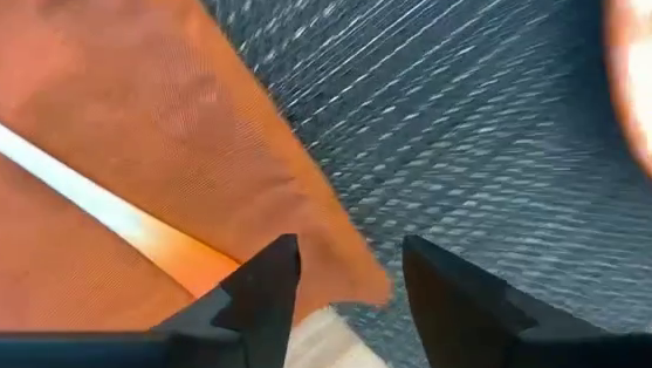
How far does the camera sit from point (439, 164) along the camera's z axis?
0.456 feet

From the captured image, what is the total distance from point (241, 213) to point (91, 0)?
7.0cm

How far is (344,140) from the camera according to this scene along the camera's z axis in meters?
0.127

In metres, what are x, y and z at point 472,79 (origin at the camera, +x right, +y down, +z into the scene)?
(0.049, -0.035, 0.129)

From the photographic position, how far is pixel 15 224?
0.108m

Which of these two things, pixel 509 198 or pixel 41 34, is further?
pixel 509 198

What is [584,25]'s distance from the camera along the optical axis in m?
0.130

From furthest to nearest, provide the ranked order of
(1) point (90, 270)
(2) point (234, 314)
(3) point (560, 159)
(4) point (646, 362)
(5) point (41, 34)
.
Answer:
(3) point (560, 159), (1) point (90, 270), (5) point (41, 34), (2) point (234, 314), (4) point (646, 362)

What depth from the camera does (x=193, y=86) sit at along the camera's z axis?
10.5cm

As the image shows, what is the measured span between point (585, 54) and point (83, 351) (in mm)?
163

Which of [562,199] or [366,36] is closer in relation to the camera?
[366,36]

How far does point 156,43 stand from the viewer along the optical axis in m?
0.099

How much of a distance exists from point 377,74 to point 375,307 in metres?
0.094

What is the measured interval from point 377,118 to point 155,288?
0.313 ft

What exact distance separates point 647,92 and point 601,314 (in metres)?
0.117

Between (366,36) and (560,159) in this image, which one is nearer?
(366,36)

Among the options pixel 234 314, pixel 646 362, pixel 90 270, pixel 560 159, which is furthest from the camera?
pixel 560 159

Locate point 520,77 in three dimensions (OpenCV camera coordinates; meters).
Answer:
(0.067, -0.037, 0.133)

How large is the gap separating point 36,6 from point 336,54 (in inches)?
3.11

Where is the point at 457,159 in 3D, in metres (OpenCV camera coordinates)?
(0.048, -0.009, 0.140)

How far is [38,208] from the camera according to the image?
108 millimetres

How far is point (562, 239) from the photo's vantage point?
169 mm

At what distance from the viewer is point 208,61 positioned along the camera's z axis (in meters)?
0.105
